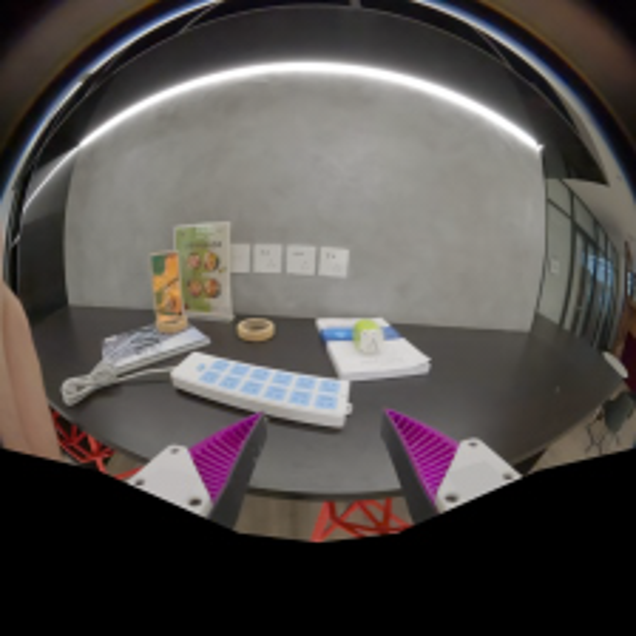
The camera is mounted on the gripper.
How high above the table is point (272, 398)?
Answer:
It's 38 millimeters up.
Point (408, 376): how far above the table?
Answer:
Its height is 0 millimeters.
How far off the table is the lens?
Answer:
It's 316 millimeters up.
